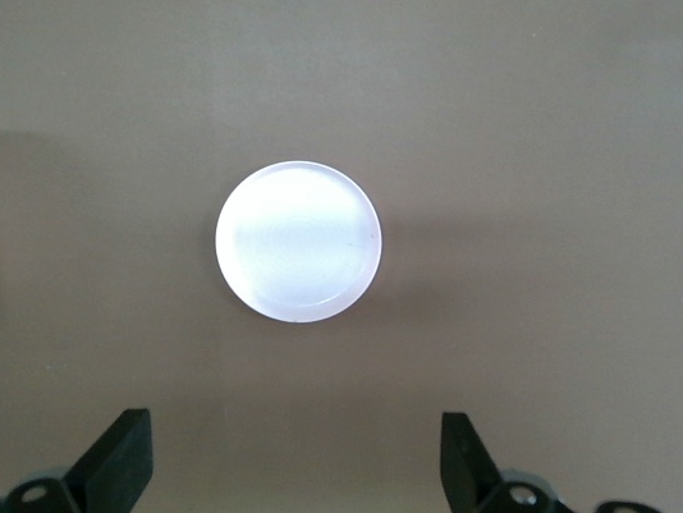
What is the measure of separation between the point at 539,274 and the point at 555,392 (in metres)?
0.158

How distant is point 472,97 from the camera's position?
21.27 inches

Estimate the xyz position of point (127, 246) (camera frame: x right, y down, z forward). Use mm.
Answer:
(-247, -12, 565)

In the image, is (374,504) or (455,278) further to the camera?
(374,504)

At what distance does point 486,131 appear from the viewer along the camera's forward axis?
21.62 inches

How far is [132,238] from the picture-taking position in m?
0.563

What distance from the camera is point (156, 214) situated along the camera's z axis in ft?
1.829

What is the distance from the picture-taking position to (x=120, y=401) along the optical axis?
23.99 inches

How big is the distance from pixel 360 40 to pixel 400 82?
2.46 inches

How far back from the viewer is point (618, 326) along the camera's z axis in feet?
2.002

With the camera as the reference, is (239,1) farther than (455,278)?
No

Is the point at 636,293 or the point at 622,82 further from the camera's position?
the point at 636,293

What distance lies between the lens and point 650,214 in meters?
0.578

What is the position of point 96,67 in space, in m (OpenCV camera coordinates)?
(-0.262, -0.203, 0.518)

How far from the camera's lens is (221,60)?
52.2 centimetres

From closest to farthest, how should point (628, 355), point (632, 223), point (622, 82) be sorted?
1. point (622, 82)
2. point (632, 223)
3. point (628, 355)

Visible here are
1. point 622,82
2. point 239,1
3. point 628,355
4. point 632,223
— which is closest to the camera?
point 239,1

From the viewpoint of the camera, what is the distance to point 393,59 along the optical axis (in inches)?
20.78

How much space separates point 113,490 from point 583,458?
2.220 ft

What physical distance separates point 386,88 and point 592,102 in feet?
0.757

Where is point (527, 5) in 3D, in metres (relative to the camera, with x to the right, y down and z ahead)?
(0.198, -0.267, 0.520)

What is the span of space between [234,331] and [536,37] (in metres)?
0.475

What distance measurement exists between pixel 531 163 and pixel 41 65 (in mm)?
546
